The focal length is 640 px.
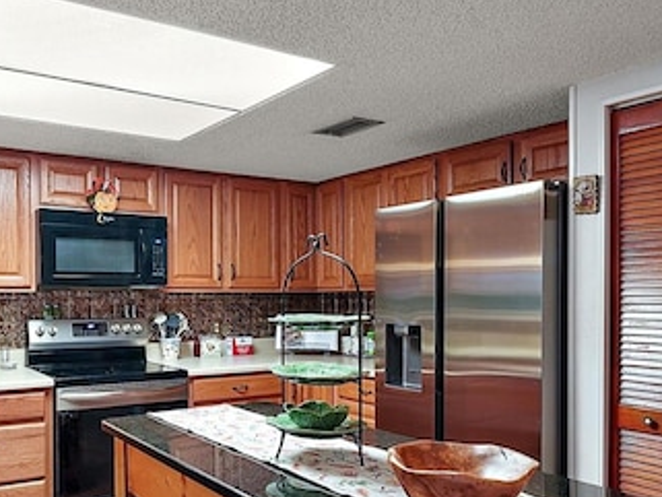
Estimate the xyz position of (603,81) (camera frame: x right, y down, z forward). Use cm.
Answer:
(97, -60, 269)

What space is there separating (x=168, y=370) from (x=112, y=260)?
2.28 ft

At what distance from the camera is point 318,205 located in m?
4.53

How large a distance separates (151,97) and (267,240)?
1.83m

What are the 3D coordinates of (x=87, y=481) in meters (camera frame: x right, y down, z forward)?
(-1.22, 1.17, 3.00)

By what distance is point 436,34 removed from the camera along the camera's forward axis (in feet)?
6.99

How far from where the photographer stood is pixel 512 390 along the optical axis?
2.74 m

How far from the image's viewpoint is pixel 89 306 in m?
3.73

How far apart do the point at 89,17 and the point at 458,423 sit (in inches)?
86.5

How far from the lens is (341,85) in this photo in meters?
2.55

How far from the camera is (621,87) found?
2633 millimetres

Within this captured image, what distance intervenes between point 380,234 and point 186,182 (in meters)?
1.30

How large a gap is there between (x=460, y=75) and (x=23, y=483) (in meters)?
2.62

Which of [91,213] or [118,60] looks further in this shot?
[91,213]

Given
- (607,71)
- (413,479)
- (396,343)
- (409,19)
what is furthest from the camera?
(396,343)

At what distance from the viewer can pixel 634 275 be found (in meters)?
2.59

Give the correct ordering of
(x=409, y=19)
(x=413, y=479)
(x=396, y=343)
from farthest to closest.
(x=396, y=343), (x=409, y=19), (x=413, y=479)

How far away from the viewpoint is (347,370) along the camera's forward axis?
1.56 m

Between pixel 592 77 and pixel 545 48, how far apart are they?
44cm

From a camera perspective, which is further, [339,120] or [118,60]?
[339,120]

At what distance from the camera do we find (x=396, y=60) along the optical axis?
2.34 m

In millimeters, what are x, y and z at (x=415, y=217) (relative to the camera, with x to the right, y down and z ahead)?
(371, -136, 3186)

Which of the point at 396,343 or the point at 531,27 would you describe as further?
the point at 396,343
